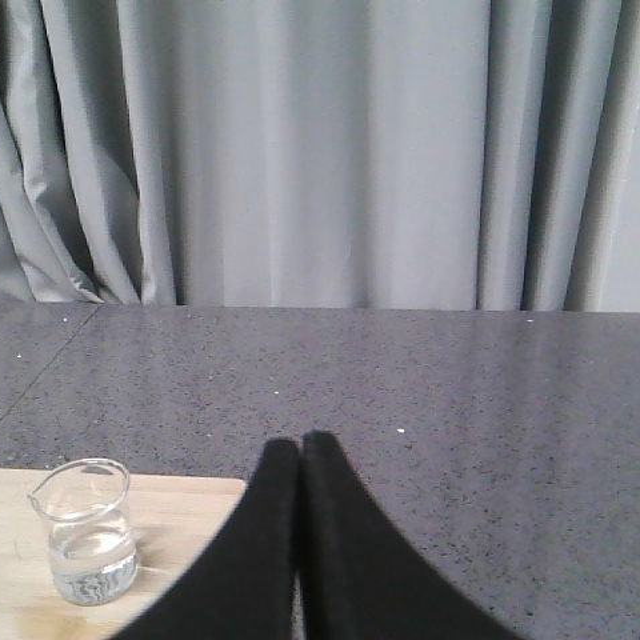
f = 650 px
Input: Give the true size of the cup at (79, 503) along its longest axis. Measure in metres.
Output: 0.076 m.
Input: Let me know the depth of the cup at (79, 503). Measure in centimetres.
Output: 35.7 cm.
